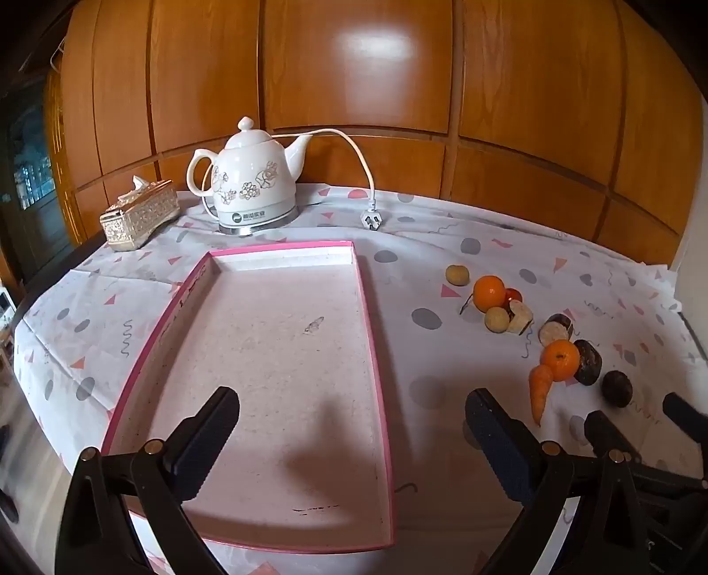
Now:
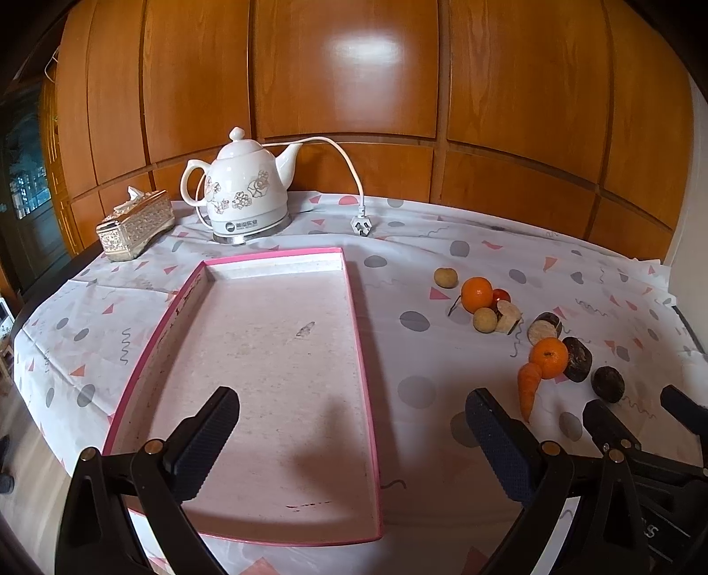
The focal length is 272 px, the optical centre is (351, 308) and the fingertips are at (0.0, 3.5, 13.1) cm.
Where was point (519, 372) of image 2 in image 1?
[531, 374]
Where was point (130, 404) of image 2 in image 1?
[130, 399]
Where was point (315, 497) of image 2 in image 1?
[322, 500]
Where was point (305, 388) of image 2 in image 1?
[313, 386]
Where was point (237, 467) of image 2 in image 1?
[239, 467]
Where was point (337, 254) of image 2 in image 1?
[347, 248]
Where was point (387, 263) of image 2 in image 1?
[398, 259]
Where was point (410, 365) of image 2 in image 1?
[421, 364]
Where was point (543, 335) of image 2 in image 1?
[554, 337]
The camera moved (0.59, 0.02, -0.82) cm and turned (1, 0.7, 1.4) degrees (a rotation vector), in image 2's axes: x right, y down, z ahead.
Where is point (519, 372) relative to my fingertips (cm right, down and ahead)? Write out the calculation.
Same point in image 1: (531, 374)
Lens distortion: too large to triangulate
Estimated depth: about 20.4 cm
Right of the camera: about 15.0 cm
Down from the camera: about 5.8 cm
Offset = (right, down, depth) - fingertips = (15.0, 5.8, 20.4) - (0.0, 3.5, 13.1) = (15.0, 2.3, 7.3) cm
Would closing now pinch that exact spot? no
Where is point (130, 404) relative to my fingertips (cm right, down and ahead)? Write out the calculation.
Same point in image 1: (130, 399)
Lens distortion: too large to triangulate
Estimated depth: about 15.3 cm
Right of the camera: about -17.6 cm
Down from the camera: about 7.7 cm
Offset = (right, down, depth) - fingertips = (-17.6, 7.7, 15.3) - (0.0, 3.5, 13.1) = (-17.6, 4.2, 2.2) cm
Would closing now pinch that exact spot? no
